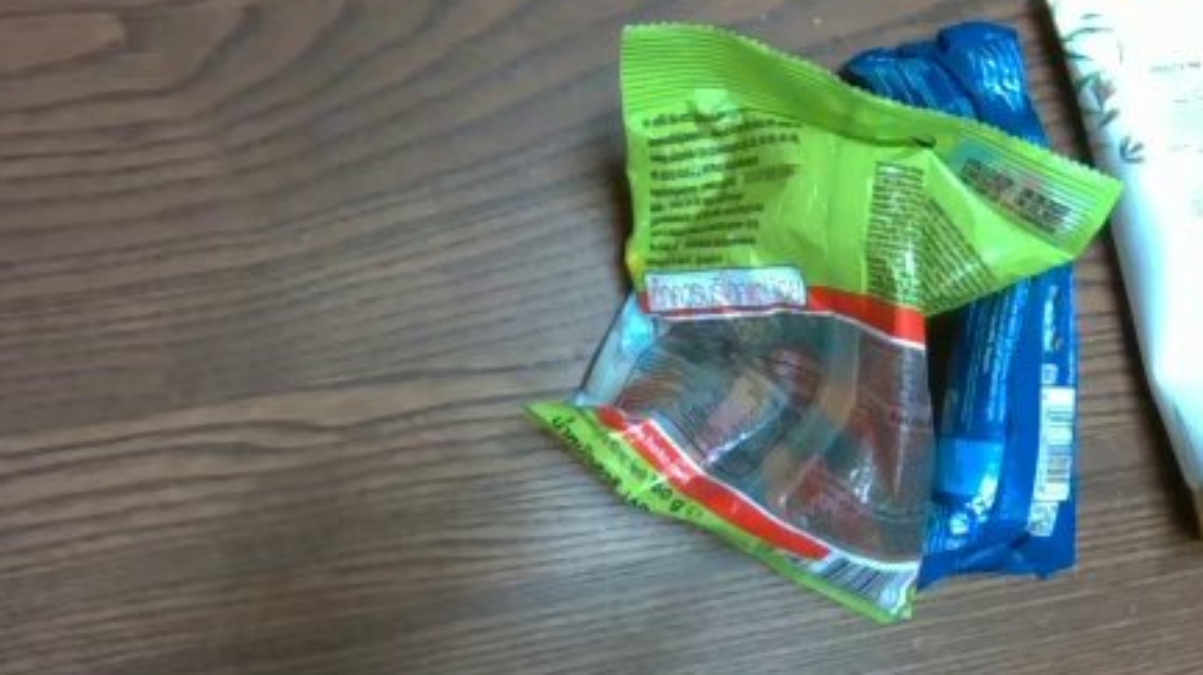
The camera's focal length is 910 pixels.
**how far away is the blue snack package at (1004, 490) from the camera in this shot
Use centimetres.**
28.4

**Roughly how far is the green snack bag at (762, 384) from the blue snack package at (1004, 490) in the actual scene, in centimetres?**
8.3

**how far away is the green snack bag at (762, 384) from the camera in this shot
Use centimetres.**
28.0

